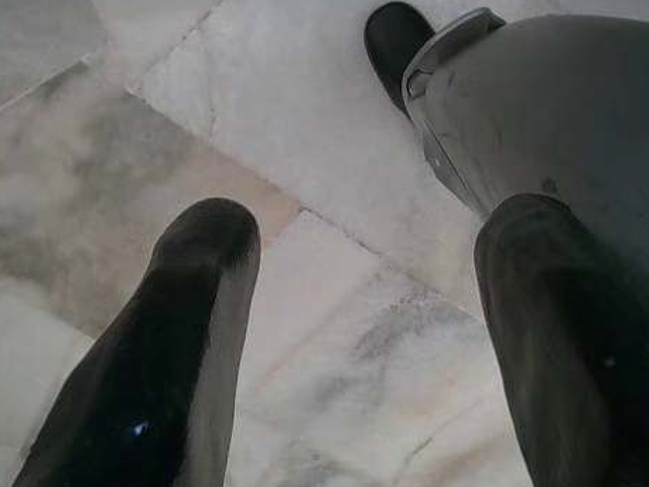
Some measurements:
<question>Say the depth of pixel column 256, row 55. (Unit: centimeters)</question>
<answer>55.5 cm from the camera.</answer>
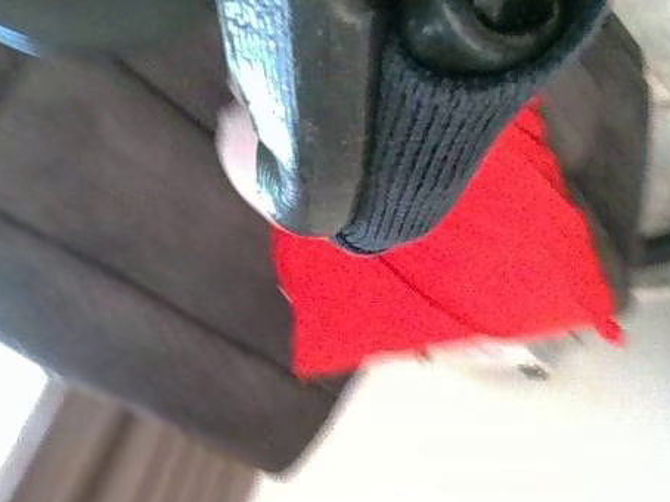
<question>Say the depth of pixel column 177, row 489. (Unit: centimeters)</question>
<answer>117.1 cm from the camera.</answer>
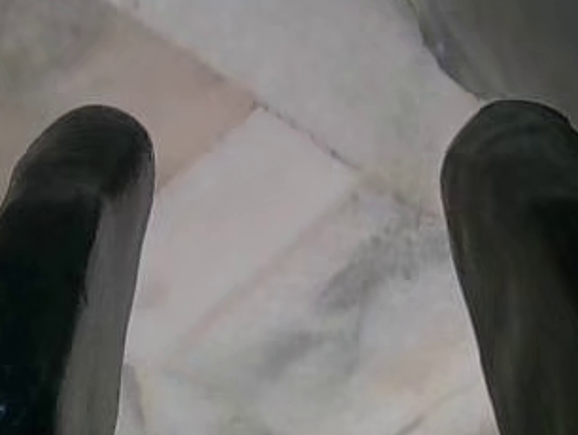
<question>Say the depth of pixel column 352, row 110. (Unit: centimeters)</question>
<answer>61.2 cm from the camera.</answer>
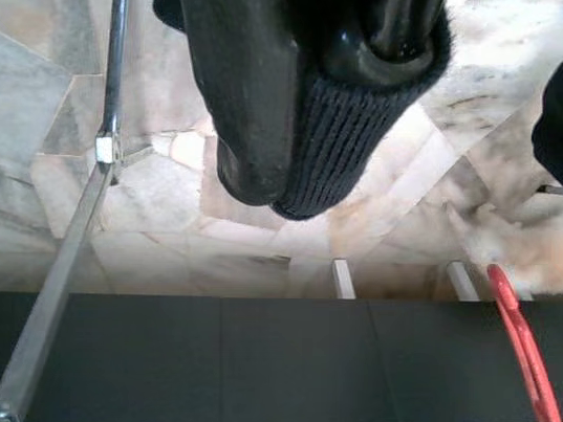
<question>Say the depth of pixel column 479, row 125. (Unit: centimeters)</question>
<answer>92.7 cm from the camera.</answer>
